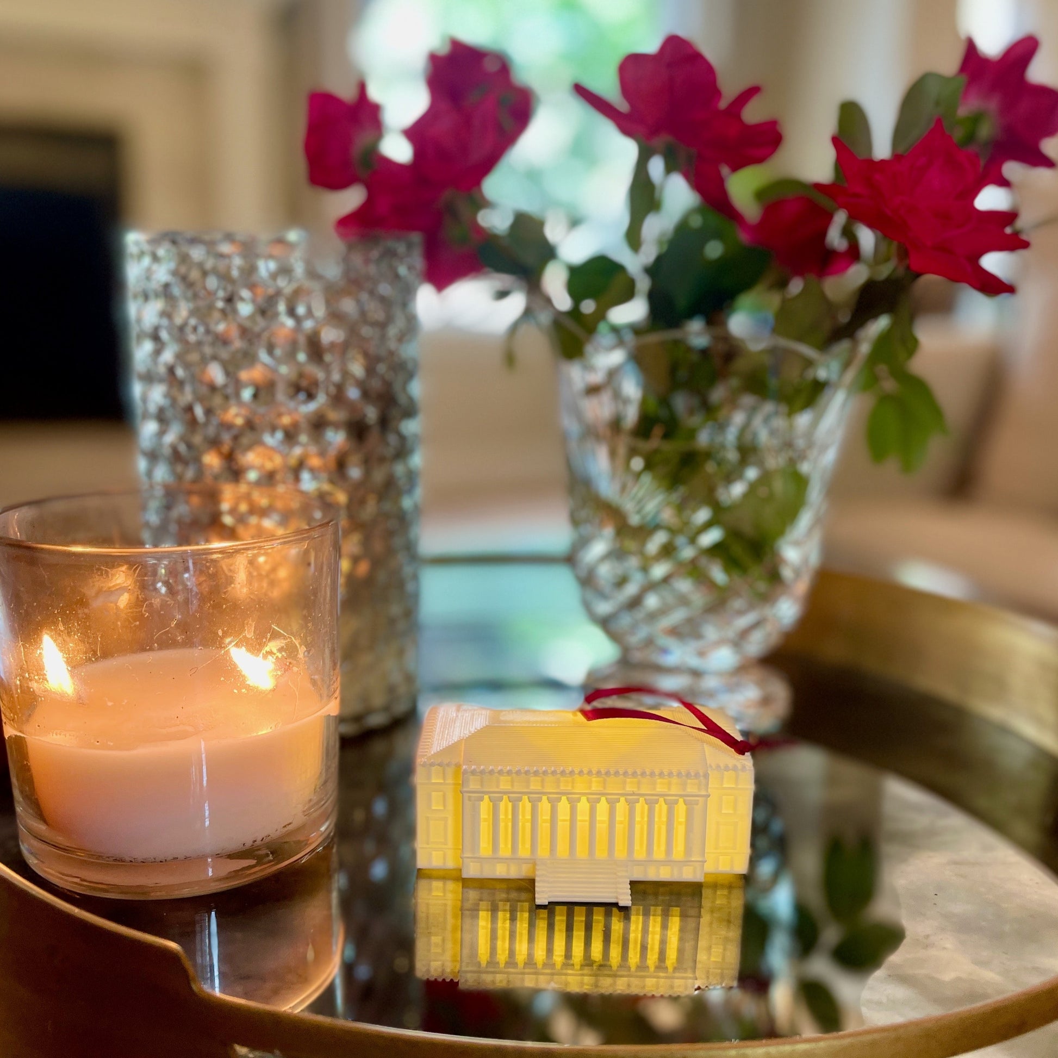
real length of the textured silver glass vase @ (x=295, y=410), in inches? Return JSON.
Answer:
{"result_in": 6.4}
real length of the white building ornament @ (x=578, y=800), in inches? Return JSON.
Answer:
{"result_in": 3.4}
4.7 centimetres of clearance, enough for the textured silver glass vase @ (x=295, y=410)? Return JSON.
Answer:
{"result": false}
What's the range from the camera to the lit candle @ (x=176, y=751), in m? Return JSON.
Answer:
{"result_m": 0.408}
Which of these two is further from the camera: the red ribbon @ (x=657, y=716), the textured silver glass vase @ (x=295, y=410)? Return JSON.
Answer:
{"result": "textured silver glass vase"}
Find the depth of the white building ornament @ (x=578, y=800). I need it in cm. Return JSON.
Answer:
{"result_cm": 42.4}
